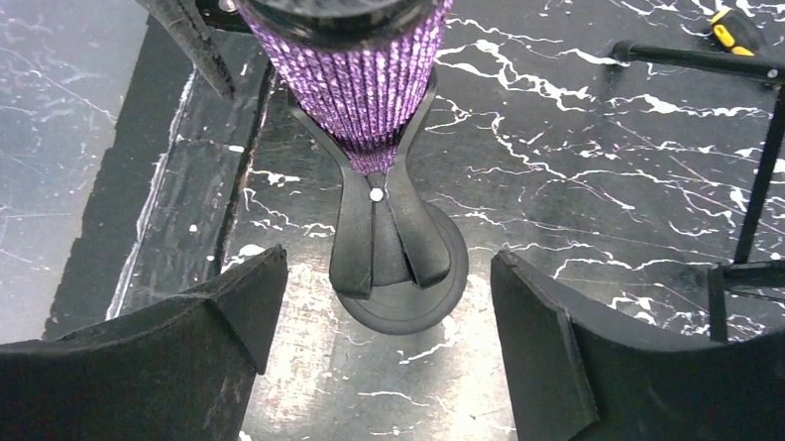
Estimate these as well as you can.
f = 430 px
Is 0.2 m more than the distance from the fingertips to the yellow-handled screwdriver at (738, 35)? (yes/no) no
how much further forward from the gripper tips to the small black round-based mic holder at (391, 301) 0.081 m
